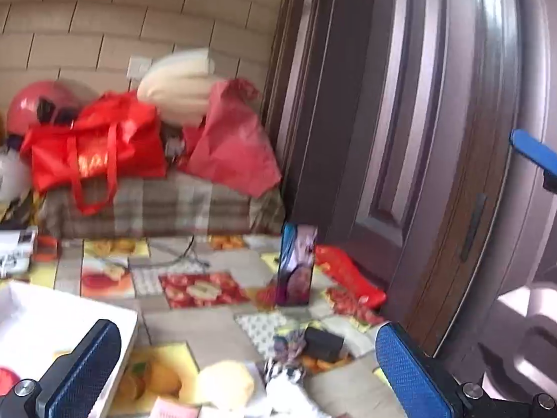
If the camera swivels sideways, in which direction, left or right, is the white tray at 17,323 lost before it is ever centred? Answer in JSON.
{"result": "right"}
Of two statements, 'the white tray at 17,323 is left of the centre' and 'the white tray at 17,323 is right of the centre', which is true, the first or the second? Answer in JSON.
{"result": "the first"}
